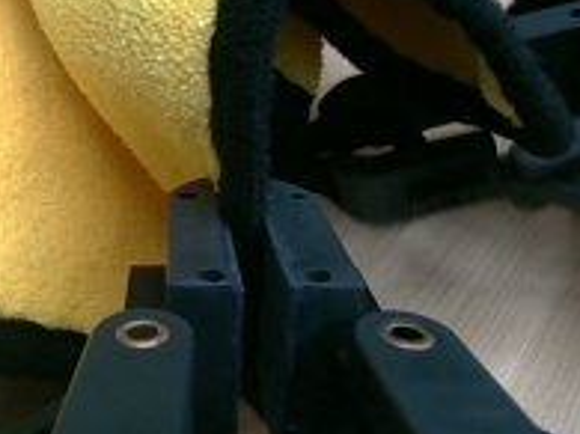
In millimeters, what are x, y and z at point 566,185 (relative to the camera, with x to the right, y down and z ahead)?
(63, -7, 163)

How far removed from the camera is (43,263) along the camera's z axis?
0.324 feet

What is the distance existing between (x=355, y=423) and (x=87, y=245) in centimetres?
5.8

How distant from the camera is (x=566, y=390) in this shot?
7.58 inches

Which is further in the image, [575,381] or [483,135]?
[575,381]

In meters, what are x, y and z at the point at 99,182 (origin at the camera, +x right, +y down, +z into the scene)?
(-0.037, -0.007, 0.122)

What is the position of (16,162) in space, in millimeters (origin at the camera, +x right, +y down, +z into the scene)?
(-48, -10, 106)

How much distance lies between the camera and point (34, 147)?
11.2 cm

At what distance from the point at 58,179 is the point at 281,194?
4.2 cm

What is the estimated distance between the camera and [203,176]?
4.16 inches

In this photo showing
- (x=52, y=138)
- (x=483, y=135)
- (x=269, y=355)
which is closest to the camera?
(x=269, y=355)

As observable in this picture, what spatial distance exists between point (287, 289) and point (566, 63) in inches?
5.68

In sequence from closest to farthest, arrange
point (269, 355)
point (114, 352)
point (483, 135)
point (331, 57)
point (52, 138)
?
point (114, 352) → point (269, 355) → point (52, 138) → point (483, 135) → point (331, 57)

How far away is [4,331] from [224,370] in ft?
0.113

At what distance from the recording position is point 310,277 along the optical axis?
8.1 centimetres

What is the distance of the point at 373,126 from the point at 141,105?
107 millimetres

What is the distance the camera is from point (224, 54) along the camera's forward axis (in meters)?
0.086

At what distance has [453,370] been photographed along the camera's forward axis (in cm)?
6.9

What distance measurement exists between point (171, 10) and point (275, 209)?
0.033 metres

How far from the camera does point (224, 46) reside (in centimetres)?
8.6

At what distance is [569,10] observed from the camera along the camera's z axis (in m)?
0.189

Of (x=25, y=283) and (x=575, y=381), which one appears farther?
(x=575, y=381)

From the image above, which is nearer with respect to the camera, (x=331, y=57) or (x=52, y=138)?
(x=52, y=138)
